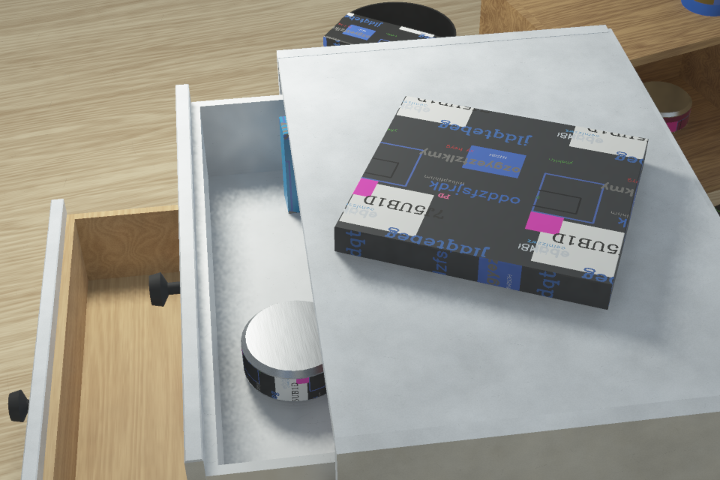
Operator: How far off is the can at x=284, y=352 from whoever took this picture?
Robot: 35.2 inches.
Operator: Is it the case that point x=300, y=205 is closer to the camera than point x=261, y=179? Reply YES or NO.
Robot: YES.
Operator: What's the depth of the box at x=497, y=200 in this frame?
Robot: 34.1 inches.
